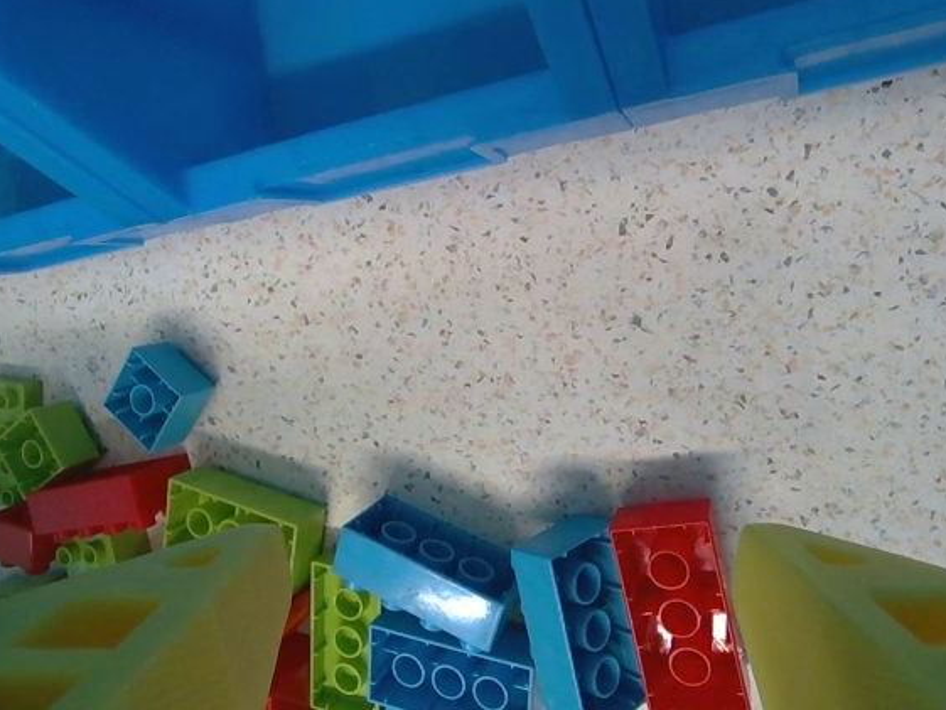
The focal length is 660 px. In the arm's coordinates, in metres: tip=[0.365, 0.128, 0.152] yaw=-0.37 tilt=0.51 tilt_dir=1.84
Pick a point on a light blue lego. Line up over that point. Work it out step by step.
Light blue lego: pixel (432, 570)
Where the gripper would land: (638, 390)
Gap right in the image ≈ -0.066 m
Gap up in the image ≈ -0.060 m
Image right, in the arm's axes = (cos(yaw), sin(yaw)) = (cos(-0.37), sin(-0.37)) = (0.932, -0.362)
Image up, in the arm's axes = (-sin(yaw), cos(yaw)) = (0.362, 0.932)
Move = gap right * image right + gap up * image up = -0.066 * (0.932, -0.362) + (-0.060) * (0.362, 0.932) = (-0.083, -0.032) m
Target = tip + move = (0.365, 0.128) + (-0.083, -0.032) = (0.282, 0.096) m
Length of the move = sqrt((-0.083)^2 + (-0.032)^2) = 0.089 m
Lined up already (within 0.02 m)? 0.089 >= 0.02, so no
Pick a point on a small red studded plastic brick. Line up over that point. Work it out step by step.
Small red studded plastic brick: pixel (663, 540)
Where the gripper would land: (638, 390)
Gap right in the image ≈ 0.010 m
Gap up in the image ≈ -0.044 m
Image right, in the arm's axes = (cos(yaw), sin(yaw)) = (cos(-0.37), sin(-0.37)) = (0.932, -0.362)
Image up, in the arm's axes = (-sin(yaw), cos(yaw)) = (0.362, 0.932)
Move = gap right * image right + gap up * image up = 0.010 * (0.932, -0.362) + (-0.044) * (0.362, 0.932) = (-0.007, -0.045) m
Target = tip + move = (0.365, 0.128) + (-0.007, -0.045) = (0.358, 0.083) m
Length of the move = sqrt((-0.007)^2 + (-0.045)^2) = 0.046 m
Lined up already (within 0.02 m)? 0.046 >= 0.02, so no
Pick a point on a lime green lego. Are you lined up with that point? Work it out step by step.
Lime green lego: pixel (211, 500)
Where the gripper would land: (638, 390)
Gap right in the image ≈ -0.175 m
Gap up in the image ≈ -0.052 m
Image right, in the arm's axes = (cos(yaw), sin(yaw)) = (cos(-0.37), sin(-0.37)) = (0.932, -0.362)
Image up, in the arm's axes = (-sin(yaw), cos(yaw)) = (0.362, 0.932)
Move = gap right * image right + gap up * image up = -0.175 * (0.932, -0.362) + (-0.052) * (0.362, 0.932) = (-0.182, 0.015) m
Target = tip + move = (0.365, 0.128) + (-0.182, 0.015) = (0.183, 0.143) m
Length of the move = sqrt((-0.182)^2 + 0.015^2) = 0.183 m
Lined up (within 0.02 m)? 0.183 >= 0.02, so no
